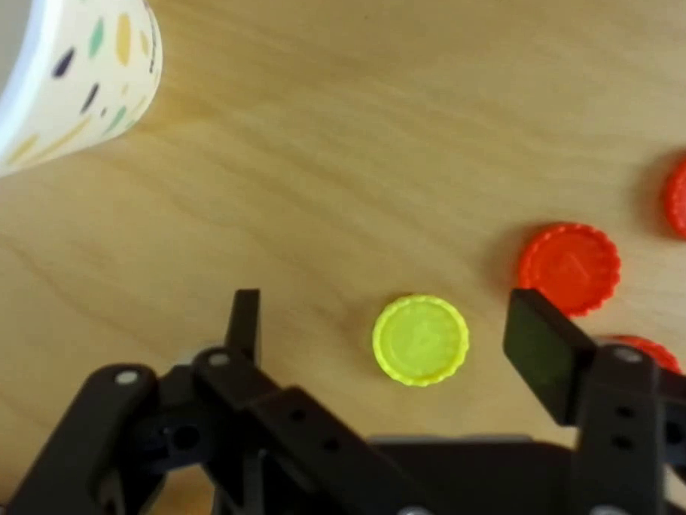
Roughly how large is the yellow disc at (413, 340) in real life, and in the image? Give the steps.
Real span ≈ 3.2 cm
Edge pixels: (373, 340), (468, 340)
Apparent span = 468 − 373 = 95 px
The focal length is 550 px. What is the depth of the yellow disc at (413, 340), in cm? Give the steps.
Distance from the camera = focal length × real span ÷ apparent span = 550 × 3.2 ÷ 95 = 18.5 cm
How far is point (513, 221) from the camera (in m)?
0.181
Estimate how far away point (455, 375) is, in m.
0.194
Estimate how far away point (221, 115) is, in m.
0.178
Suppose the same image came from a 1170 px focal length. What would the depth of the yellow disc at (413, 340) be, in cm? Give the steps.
Distance from the camera = focal length × real span ÷ apparent span = 1170 × 3.2 ÷ 95 = 39.4 cm
